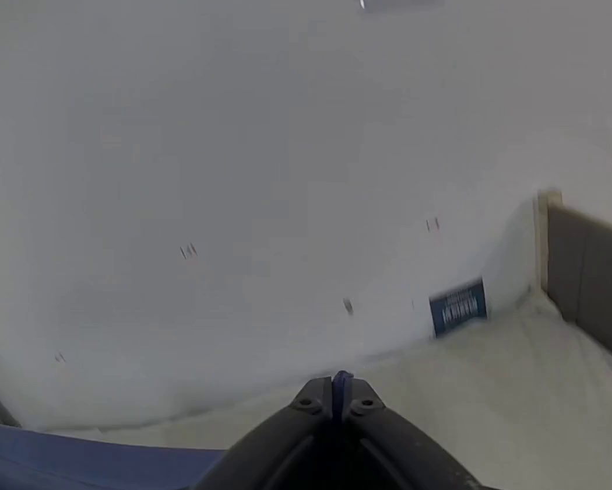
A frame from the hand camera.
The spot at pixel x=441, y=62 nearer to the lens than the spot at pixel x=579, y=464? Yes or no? no
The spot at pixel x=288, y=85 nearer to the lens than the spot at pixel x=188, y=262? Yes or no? yes
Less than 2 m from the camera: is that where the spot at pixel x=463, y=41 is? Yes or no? yes
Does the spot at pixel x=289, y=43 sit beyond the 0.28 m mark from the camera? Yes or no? yes
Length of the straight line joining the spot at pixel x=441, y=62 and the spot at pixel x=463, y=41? about 0.097 m
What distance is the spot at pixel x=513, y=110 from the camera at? about 0.752 m
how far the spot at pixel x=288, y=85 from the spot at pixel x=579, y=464 about 1.021 m
